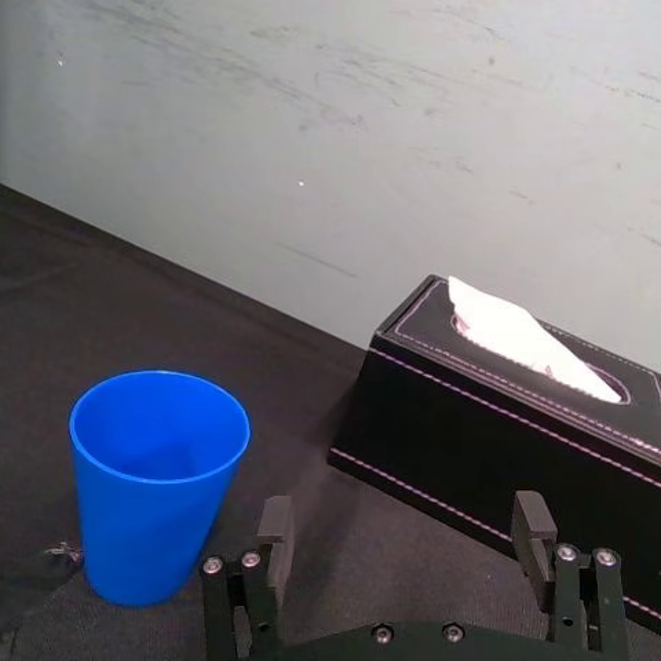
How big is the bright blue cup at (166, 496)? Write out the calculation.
Actual size ≈ 9.2 cm
Opposite edges: (153, 371), (177, 590)
Size in pixels = sqrt((177 - 153)^2 + (590 - 371)^2) = 220 px
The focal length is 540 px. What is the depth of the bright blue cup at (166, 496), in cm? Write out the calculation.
Depth = focal length * actual size / size in pixels = 540 * 9.2 / 220 = 22.6 cm
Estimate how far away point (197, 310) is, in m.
0.434
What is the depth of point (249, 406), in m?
0.353
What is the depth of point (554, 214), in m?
0.617
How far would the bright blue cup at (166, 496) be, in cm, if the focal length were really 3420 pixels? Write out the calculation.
Depth = focal length * actual size / size in pixels = 3420 * 9.2 / 220 = 143.0 cm
